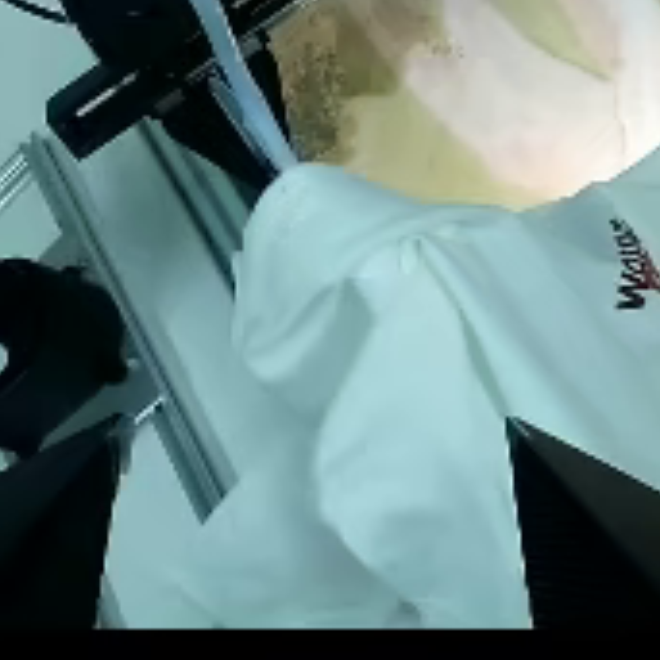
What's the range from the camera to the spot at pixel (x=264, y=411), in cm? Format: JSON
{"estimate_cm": 61.3}
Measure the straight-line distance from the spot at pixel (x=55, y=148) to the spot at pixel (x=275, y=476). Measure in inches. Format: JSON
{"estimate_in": 15.7}
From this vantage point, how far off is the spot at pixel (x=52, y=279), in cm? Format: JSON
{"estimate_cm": 66.0}
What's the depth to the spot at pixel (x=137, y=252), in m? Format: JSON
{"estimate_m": 0.716}
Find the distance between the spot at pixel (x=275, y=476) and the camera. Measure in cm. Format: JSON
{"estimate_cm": 58.3}
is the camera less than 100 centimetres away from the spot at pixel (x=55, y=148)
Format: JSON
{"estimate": true}
